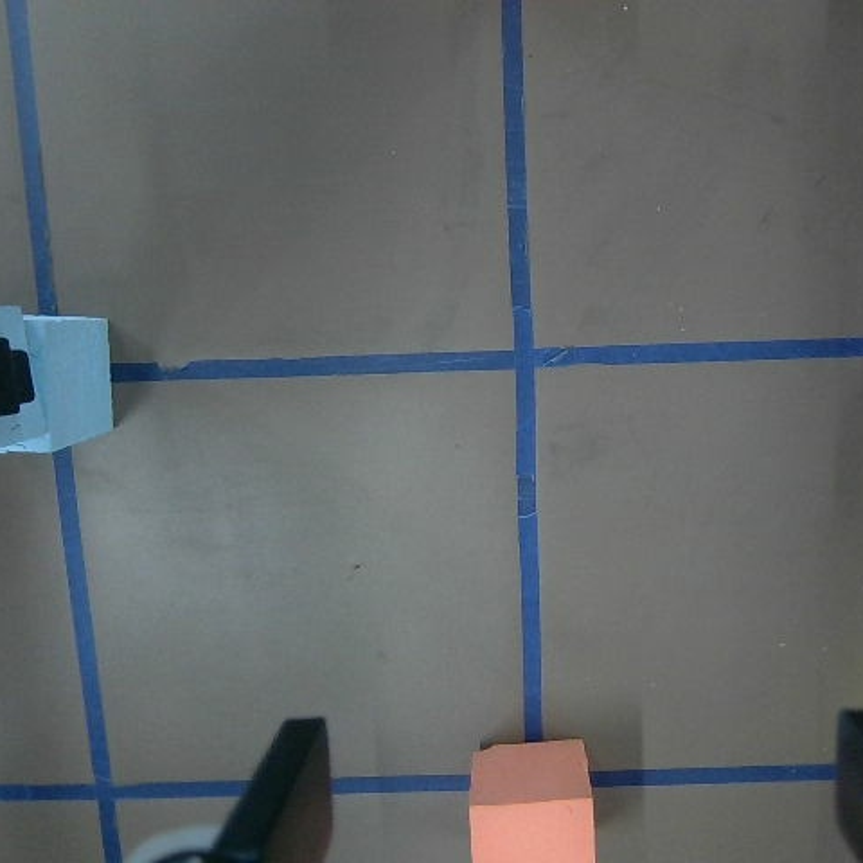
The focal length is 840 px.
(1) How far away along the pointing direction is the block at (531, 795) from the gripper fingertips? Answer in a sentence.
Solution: Along where the gripper points, the separation between its tips and the block at (531, 795) is 0.241 meters.
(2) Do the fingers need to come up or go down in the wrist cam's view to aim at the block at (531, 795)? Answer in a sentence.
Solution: To aim directly at the block at (531, 795), the end effector must shift, in its own camera frame, down.
